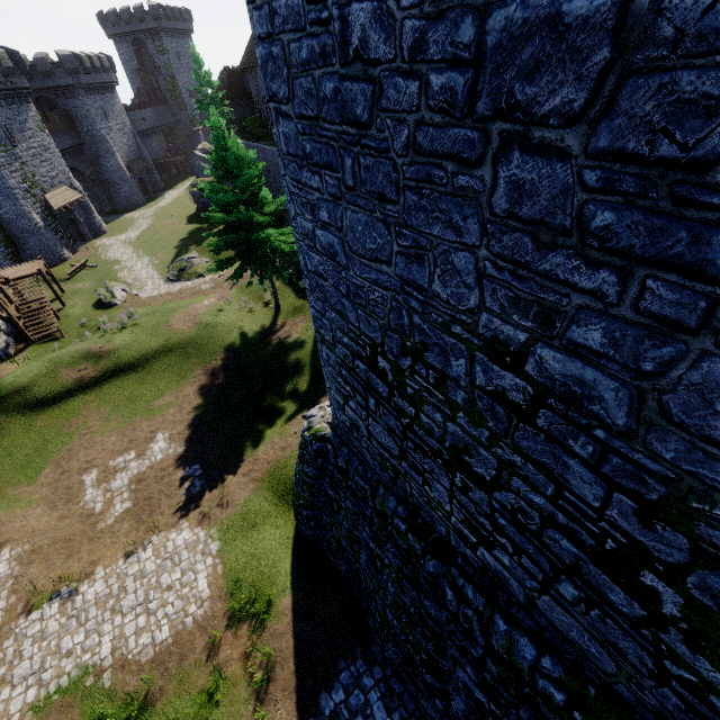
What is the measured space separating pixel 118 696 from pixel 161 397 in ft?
42.8

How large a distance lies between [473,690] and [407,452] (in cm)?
384

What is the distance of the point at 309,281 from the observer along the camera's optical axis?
6.10 metres

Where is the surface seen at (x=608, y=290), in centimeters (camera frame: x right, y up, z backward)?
(151, 42, -220)

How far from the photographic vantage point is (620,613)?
331 centimetres

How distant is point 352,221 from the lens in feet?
13.8

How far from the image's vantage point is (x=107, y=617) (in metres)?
10.8

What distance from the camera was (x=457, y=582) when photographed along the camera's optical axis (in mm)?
5594

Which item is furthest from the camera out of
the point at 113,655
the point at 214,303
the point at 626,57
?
the point at 214,303

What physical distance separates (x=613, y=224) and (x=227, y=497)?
48.4 ft

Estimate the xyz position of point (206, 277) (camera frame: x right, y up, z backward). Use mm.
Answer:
(-13363, 7196, -31328)

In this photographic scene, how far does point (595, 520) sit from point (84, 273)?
43497mm

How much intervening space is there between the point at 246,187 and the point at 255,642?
19.0 meters

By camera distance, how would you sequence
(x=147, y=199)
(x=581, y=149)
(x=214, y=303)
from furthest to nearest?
(x=147, y=199) > (x=214, y=303) > (x=581, y=149)

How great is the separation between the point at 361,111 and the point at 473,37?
51.9 inches

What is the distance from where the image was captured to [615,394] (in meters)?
2.44

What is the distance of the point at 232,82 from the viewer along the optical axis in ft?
156

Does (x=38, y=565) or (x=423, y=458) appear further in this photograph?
(x=38, y=565)

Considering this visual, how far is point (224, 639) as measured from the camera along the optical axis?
10125 millimetres

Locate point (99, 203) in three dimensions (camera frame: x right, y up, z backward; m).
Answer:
(-35.99, 21.69, -49.75)

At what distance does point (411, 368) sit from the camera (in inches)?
179

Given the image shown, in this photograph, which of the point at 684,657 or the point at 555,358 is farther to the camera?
the point at 684,657

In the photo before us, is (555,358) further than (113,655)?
No
